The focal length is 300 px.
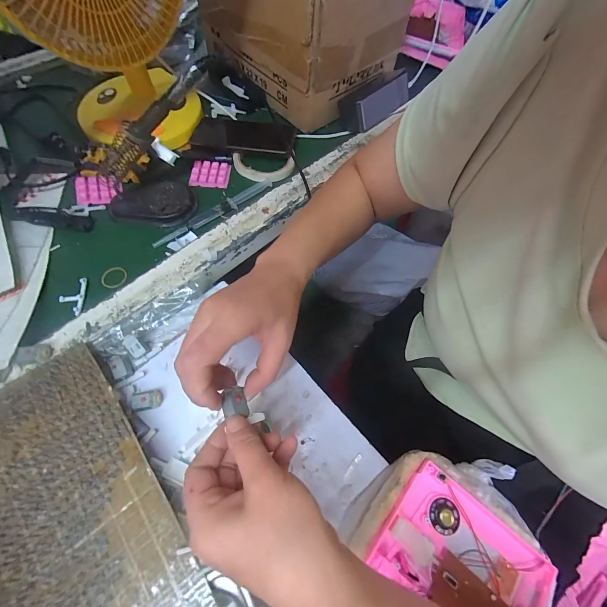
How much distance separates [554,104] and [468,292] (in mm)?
133

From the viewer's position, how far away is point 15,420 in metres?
0.289

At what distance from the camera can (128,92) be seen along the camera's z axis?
503mm

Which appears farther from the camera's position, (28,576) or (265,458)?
(28,576)

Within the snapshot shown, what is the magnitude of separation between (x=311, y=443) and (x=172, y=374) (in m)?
0.177

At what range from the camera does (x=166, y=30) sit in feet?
1.268

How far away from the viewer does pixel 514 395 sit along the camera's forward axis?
234 millimetres

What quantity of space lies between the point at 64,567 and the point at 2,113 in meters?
0.675

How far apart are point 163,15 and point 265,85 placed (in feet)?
0.591

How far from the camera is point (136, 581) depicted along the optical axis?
0.244 m

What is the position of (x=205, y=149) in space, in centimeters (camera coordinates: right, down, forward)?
(-15.9, -25.2, 47.8)

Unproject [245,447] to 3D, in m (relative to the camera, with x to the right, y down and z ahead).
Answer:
(-0.040, 0.098, 0.206)

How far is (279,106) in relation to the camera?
51.9 centimetres

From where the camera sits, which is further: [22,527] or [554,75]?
[22,527]

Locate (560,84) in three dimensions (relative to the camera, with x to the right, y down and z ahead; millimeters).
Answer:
(141, -121, 158)

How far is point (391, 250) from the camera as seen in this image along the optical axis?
0.787 m

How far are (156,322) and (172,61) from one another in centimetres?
51.1

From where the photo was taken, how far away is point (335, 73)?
1.469ft

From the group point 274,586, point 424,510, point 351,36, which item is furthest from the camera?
point 351,36

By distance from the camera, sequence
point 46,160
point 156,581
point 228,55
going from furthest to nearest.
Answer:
point 228,55
point 46,160
point 156,581

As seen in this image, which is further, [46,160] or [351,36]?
[46,160]

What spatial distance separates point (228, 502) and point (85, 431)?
190 mm

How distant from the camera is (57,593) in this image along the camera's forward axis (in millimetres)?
241
